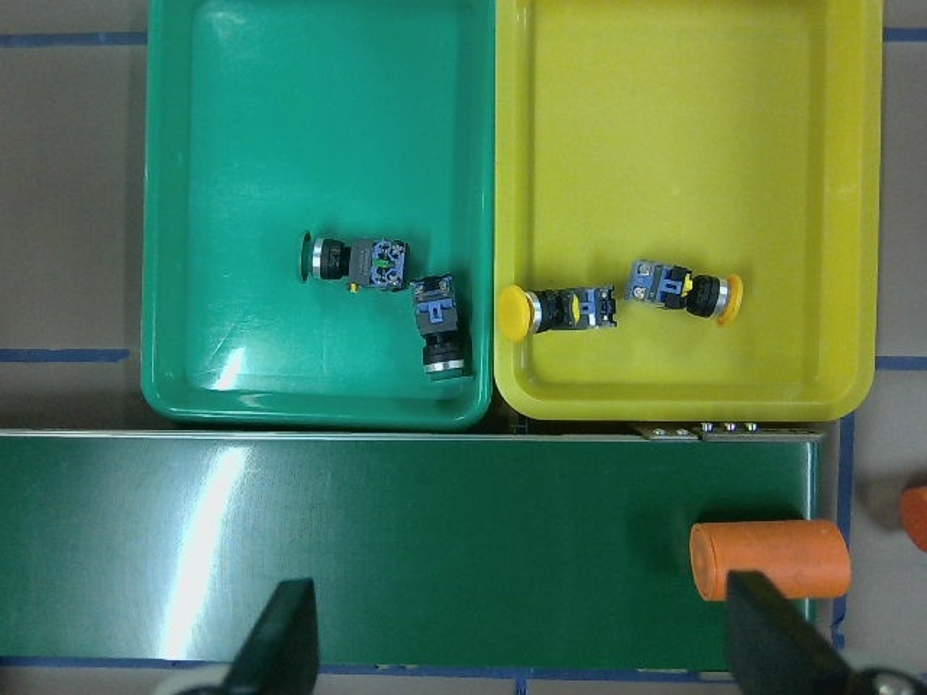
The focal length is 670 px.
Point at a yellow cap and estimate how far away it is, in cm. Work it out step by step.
Pixel: (513, 310)
Edges: (514, 285), (514, 340)
Size in the image = 340 - 285 = 55 px
True size ~ 3.7 cm
Depth = focal length * true size / size in the image = 670 * 3.7 / 55 = 45.1 cm
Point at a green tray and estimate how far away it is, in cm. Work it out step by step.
Pixel: (333, 119)
Edges: (145, 211), (491, 214)
Size in the image = sqrt((491 - 145)**2 + (214 - 211)**2) = 346 px
True size ~ 24.8 cm
Depth = focal length * true size / size in the image = 670 * 24.8 / 346 = 48.0 cm
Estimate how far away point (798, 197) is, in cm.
49.0
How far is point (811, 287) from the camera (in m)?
0.491
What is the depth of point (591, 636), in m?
0.437
